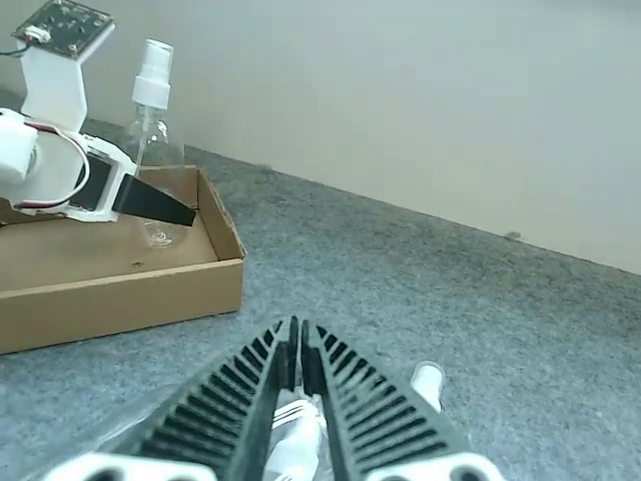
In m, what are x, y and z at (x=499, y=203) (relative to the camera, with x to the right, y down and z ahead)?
(0.158, -0.036, 0.428)

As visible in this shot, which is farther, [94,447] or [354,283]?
[354,283]

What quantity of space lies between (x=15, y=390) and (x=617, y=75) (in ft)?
1.48

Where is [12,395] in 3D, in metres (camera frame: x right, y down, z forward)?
(-0.163, 0.079, 0.230)

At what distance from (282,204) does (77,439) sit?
0.878ft

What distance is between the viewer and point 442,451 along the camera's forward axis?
0.08 meters

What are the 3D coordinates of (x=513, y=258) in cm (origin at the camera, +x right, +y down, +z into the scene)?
(16.3, 1.5, 40.5)

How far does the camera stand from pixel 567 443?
247 millimetres

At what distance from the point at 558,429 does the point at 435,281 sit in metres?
0.14

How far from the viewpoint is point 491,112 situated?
0.39 metres

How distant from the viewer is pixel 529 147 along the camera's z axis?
0.40m

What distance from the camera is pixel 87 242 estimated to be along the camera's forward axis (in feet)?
1.12

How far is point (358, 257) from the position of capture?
376 millimetres

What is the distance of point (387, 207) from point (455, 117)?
107 mm

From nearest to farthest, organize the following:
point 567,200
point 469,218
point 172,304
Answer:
1. point 172,304
2. point 567,200
3. point 469,218

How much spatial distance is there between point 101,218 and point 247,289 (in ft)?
0.36

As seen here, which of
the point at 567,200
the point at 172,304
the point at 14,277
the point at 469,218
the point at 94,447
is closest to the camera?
the point at 94,447

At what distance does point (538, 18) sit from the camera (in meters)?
0.35

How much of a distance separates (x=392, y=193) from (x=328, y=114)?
0.335ft

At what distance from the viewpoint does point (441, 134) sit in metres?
0.42

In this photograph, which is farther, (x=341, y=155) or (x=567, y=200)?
(x=341, y=155)

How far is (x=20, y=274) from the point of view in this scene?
30.3cm

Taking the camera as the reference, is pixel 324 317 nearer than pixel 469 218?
Yes
